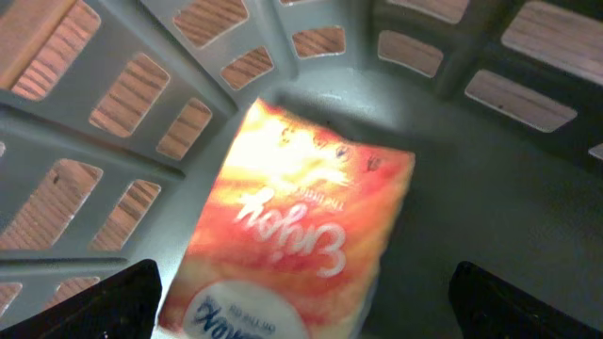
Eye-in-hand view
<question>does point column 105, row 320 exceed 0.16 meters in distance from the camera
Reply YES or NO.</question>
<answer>NO</answer>
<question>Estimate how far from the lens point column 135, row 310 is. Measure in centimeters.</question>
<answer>about 8.6 centimeters</answer>
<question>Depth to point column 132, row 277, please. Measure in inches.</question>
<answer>about 3.4 inches</answer>
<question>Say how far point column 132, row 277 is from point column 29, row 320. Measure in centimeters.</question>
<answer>about 2.5 centimeters</answer>
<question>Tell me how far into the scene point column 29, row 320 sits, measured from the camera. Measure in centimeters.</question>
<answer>about 6.1 centimeters</answer>
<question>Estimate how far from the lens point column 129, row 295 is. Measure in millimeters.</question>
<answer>about 83 millimeters</answer>
